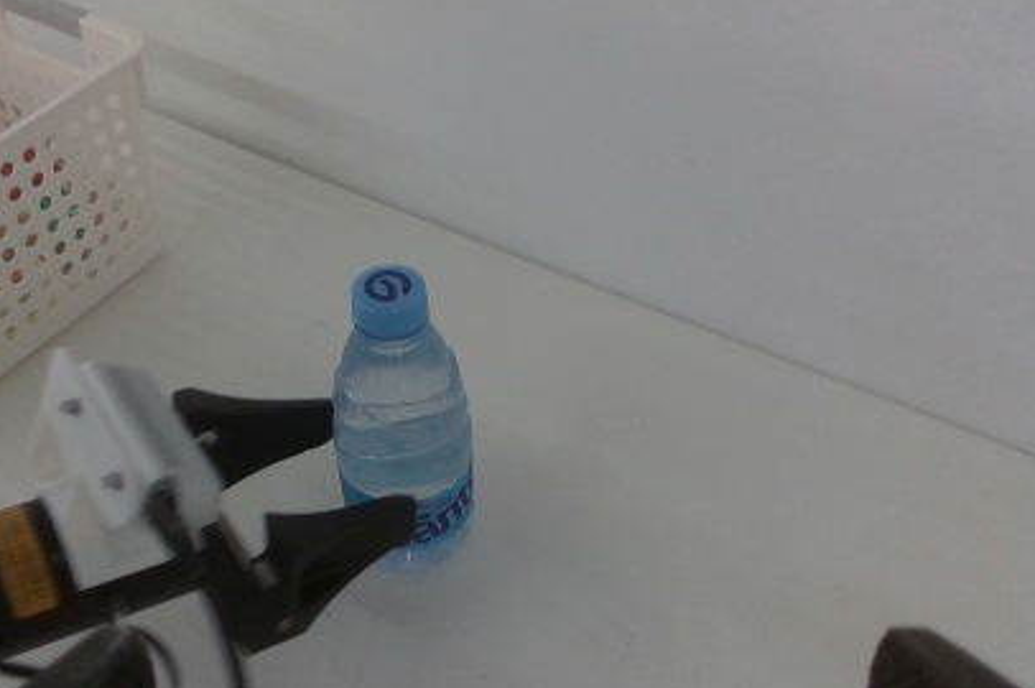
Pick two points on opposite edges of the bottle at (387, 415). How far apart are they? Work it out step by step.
Physical span ≈ 6.0 cm
Edges: (338, 418), (471, 411)
Span in the image = sqrt((471 - 338)^2 + (418 - 411)^2) = 133 px
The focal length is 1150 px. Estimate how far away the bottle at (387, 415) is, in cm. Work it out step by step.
Distance = focal length * physical span / span in the image = 1150 * 6.0 / 133 = 51.9 cm
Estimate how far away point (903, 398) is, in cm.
64.5
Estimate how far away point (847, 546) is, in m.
0.588
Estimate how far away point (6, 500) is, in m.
0.615
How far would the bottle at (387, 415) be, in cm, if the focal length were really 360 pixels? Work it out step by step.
Distance = focal length * physical span / span in the image = 360 * 6.0 / 133 = 16.2 cm
